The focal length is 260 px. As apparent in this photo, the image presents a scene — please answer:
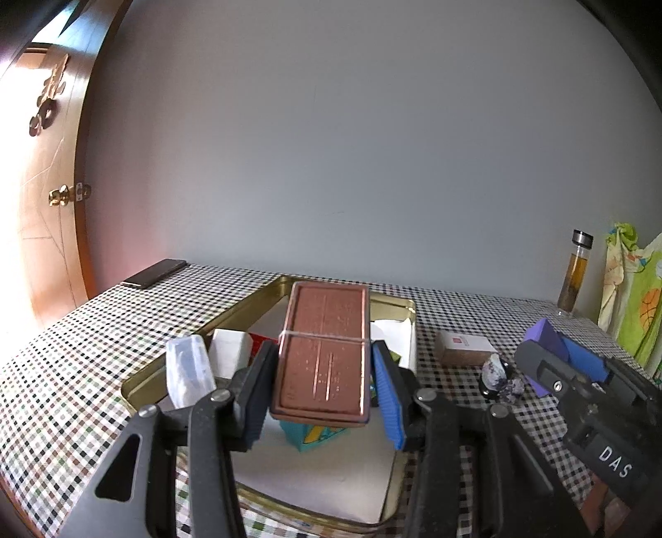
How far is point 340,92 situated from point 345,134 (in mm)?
95

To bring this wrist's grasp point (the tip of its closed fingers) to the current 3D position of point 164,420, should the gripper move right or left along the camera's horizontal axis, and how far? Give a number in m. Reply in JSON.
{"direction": "left", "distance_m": 0.055}

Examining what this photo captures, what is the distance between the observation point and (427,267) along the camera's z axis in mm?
502

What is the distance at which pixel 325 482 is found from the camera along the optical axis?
0.129 m

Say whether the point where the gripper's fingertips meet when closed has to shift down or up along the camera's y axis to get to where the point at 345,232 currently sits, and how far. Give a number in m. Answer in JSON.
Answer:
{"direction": "up", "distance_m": 0.135}

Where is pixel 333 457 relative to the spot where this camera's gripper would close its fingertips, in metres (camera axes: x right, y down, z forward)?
(0.007, 0.091, 0.020)

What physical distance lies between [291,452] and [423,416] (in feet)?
0.414

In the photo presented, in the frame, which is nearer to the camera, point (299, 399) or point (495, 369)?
point (299, 399)

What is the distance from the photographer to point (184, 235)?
54.2cm

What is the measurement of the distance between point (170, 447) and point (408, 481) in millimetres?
160

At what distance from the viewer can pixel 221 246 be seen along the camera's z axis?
1.771ft

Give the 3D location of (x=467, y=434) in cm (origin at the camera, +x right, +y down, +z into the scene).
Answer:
(4.7, 5.0, 6.2)

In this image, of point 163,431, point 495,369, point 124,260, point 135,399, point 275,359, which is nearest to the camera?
point 163,431

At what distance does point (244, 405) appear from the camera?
72mm

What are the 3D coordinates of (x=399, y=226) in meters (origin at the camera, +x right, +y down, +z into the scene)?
(0.153, -0.112, 0.482)

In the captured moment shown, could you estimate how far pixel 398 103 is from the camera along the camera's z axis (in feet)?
1.293

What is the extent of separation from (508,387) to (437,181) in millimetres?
399

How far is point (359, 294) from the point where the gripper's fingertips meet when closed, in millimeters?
35

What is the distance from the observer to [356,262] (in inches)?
20.42

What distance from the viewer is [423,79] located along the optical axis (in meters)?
0.363

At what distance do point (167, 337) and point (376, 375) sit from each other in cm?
27.4

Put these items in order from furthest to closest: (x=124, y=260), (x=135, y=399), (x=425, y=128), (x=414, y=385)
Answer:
(x=124, y=260) > (x=425, y=128) > (x=135, y=399) > (x=414, y=385)

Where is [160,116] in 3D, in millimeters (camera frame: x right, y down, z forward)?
(-419, -425, 442)

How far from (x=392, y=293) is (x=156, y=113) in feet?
2.400

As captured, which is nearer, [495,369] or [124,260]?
[495,369]

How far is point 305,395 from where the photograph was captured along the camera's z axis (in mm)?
97

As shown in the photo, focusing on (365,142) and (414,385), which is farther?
(365,142)
